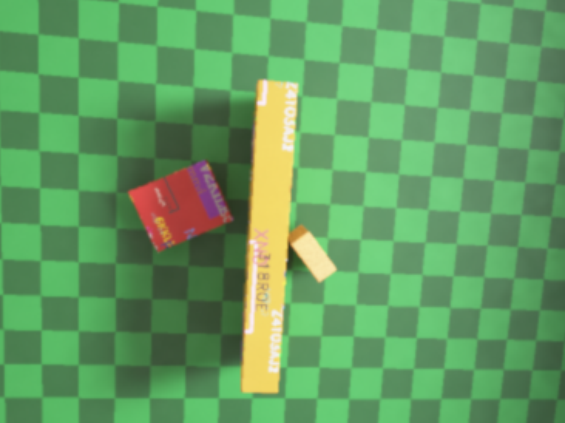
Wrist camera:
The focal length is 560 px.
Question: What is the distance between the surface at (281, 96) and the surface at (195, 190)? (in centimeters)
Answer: 13.0 centimetres

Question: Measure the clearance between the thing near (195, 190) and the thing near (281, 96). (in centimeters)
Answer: 1.4 centimetres

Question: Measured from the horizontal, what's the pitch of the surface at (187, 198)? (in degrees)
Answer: 0°

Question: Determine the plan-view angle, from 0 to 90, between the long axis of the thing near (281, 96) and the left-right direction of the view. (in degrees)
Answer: 86°

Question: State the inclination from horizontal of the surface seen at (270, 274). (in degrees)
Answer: 0°

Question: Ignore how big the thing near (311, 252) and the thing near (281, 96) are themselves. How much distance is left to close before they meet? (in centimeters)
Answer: 0.7 centimetres

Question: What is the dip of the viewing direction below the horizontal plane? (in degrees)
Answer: 84°

